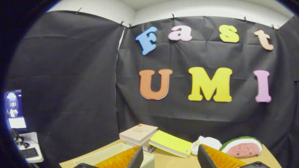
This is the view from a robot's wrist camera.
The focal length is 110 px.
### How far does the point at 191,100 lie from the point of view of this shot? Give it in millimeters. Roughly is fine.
842

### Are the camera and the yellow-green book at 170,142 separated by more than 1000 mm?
nope

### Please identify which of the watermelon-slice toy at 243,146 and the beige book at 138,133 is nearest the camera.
watermelon-slice toy

